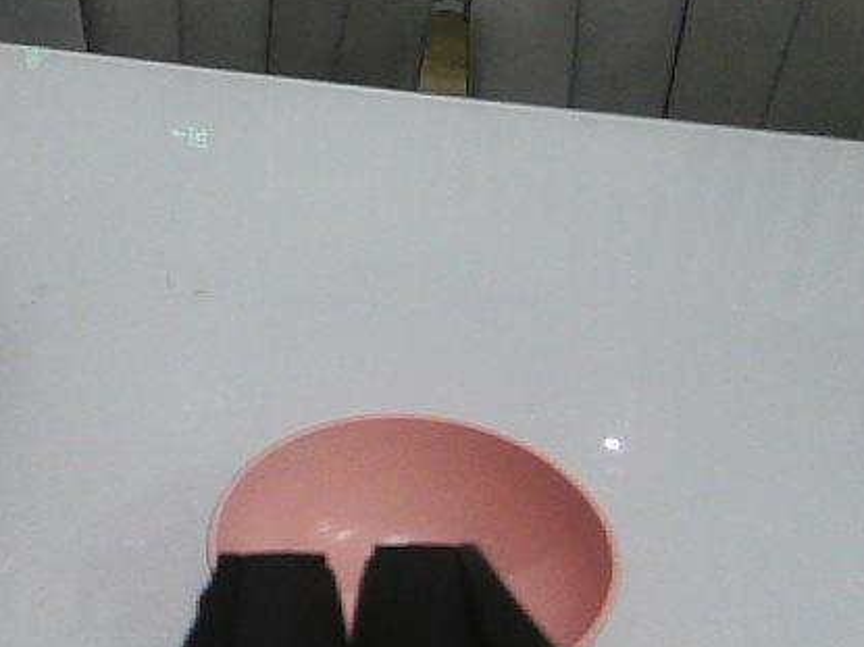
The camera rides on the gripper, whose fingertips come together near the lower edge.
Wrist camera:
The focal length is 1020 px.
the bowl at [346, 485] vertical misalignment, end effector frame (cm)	down by 12
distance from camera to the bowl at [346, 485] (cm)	40
